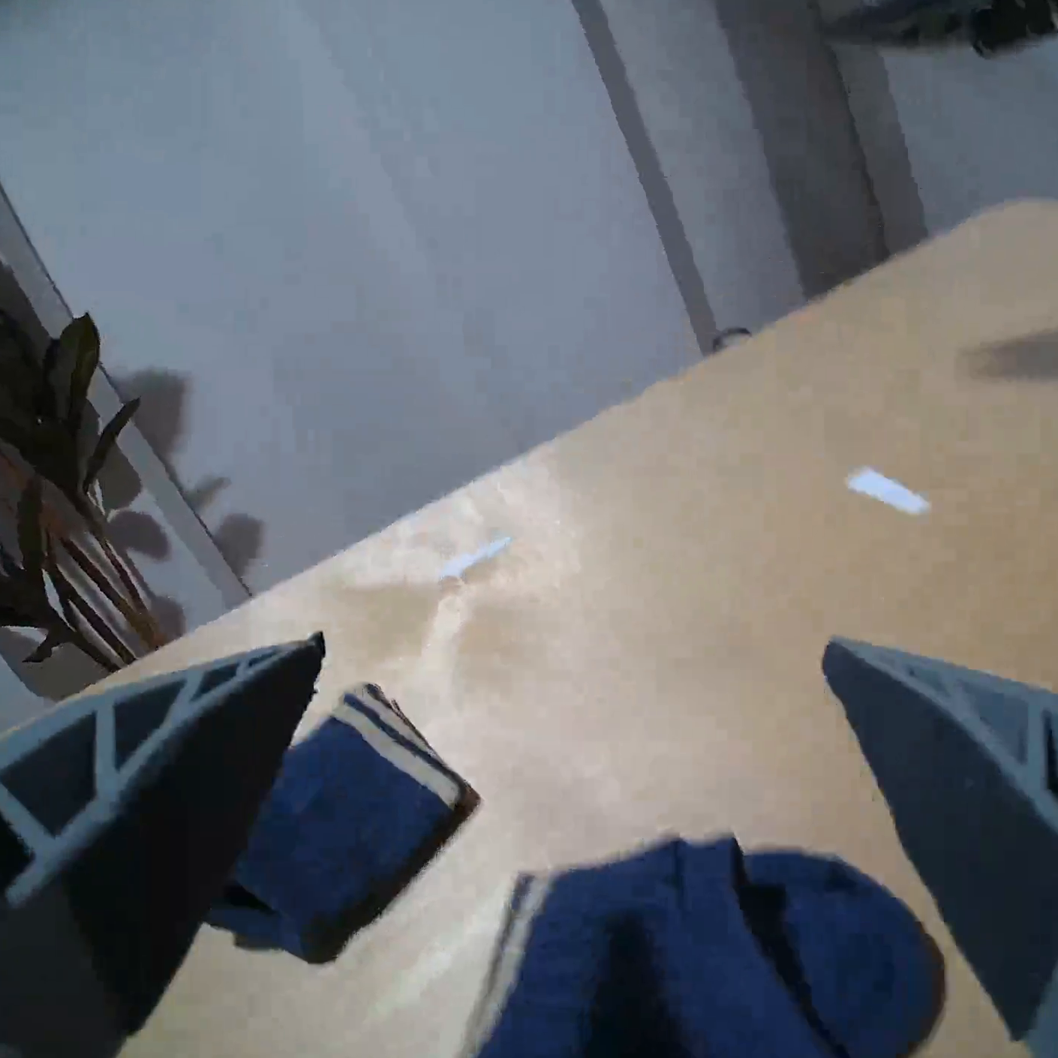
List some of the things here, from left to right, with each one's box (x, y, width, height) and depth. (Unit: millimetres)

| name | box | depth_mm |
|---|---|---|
| navy blue sock | [208, 686, 265, 277] | 243 |
| white tape piece | [846, 467, 84, 48] | 327 |

